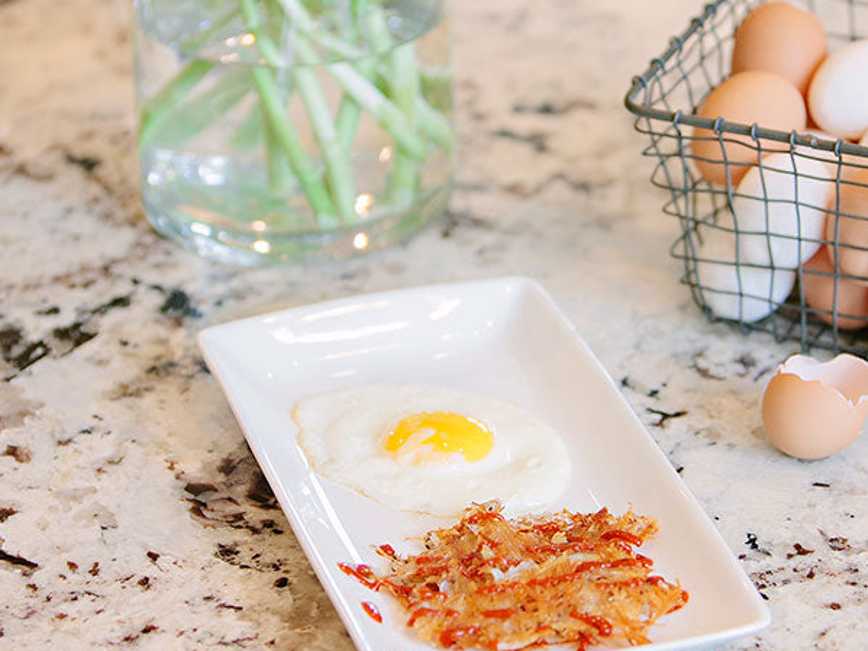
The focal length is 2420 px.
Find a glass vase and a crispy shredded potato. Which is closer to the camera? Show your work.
Glass vase: at (290, 35), depth ≈ 98.0 cm
Crispy shredded potato: at (529, 583), depth ≈ 82.3 cm
Comparison: 82.3 < 98.0
Closer to the camera: crispy shredded potato
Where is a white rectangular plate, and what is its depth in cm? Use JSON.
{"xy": [502, 367], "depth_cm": 96.1}
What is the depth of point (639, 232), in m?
1.06
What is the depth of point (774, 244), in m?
0.96
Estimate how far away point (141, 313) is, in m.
1.00
